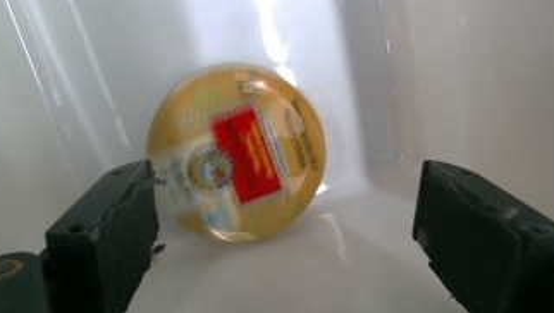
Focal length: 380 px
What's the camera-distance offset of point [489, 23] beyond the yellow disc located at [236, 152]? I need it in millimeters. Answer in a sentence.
Point [489, 23] is more remote from the camera than the yellow disc located at [236, 152] by 31 millimeters.
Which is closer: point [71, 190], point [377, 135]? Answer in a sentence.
Of the two, point [71, 190] and point [377, 135], the one nearest the camera is point [71, 190].
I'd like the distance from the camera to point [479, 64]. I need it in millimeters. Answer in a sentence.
Point [479, 64] sits 185 millimeters from the camera.
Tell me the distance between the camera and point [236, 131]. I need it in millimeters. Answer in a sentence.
From the look of it, point [236, 131] is 148 millimeters from the camera.
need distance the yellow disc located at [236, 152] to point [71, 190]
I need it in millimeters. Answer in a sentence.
The segment joining the yellow disc located at [236, 152] and point [71, 190] has a length of 75 millimeters.
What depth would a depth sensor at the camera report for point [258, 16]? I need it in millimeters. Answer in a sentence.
Measured from the camera, point [258, 16] is 160 millimeters away.
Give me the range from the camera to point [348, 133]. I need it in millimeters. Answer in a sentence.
Seen from the camera, point [348, 133] lies at a depth of 178 millimeters.
